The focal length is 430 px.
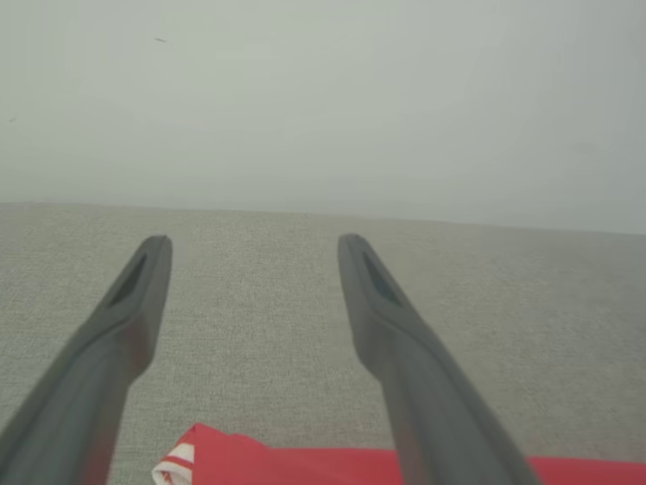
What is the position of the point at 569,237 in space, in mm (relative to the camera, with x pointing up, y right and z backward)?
(8, 289, -536)

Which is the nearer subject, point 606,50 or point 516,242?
point 516,242

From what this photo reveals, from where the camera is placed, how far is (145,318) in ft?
0.252

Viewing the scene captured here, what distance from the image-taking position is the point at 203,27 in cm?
51.6

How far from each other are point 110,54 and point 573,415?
23.82 inches

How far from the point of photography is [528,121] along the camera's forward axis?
66.6cm

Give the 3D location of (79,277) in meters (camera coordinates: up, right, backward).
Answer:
(-0.029, -0.198, -0.326)

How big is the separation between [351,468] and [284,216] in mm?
298

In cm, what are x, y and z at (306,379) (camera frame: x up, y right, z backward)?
(-8.7, -1.2, -27.9)

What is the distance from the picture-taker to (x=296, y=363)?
289 millimetres

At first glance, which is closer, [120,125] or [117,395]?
[117,395]

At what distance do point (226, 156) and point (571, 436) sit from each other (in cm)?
50.5

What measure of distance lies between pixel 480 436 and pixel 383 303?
29 mm

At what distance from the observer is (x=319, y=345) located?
30.7cm

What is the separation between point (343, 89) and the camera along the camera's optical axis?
590 millimetres

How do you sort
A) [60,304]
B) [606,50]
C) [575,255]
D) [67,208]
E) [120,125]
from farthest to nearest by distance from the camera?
[606,50] → [120,125] → [575,255] → [67,208] → [60,304]

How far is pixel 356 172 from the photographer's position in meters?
0.659

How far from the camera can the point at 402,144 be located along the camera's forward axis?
2.133ft

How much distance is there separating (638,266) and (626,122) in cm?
32.3

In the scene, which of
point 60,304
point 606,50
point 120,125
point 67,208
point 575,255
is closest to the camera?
point 60,304

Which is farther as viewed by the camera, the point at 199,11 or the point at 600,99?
the point at 600,99

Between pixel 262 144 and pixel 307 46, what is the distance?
14.8cm

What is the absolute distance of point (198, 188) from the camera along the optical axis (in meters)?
0.628
